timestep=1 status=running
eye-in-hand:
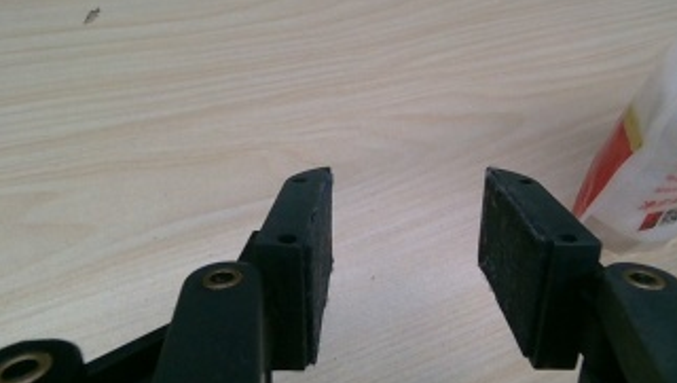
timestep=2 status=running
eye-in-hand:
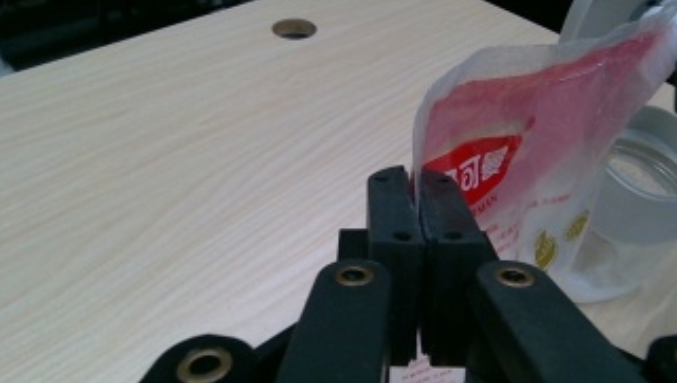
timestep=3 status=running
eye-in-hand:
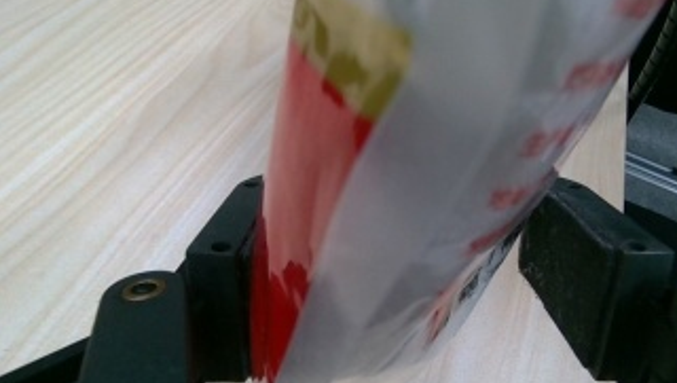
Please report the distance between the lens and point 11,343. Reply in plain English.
Estimated at 17.5 centimetres.
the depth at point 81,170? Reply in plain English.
It's roughly 22.8 centimetres from the lens.
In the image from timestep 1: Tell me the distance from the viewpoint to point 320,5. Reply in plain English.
27.6 centimetres.
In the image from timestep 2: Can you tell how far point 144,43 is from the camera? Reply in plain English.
About 48.2 centimetres.
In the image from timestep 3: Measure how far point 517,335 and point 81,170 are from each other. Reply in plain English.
I get 21.7 centimetres.
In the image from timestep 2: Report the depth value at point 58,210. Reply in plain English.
Close to 32.3 centimetres.
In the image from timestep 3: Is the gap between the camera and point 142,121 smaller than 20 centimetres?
No
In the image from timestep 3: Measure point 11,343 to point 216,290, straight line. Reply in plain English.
They're about 14.3 centimetres apart.
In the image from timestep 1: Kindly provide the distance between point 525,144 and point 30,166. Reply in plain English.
Straight line: 21.2 centimetres.
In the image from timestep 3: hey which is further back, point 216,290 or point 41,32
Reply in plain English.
It's point 41,32.
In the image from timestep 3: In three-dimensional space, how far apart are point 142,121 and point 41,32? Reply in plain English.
I get 9.9 centimetres.
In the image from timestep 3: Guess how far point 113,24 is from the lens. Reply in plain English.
The camera is 30.2 centimetres from point 113,24.
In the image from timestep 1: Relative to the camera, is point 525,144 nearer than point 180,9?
Yes
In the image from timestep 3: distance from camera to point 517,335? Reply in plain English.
Looks like 19.7 centimetres.
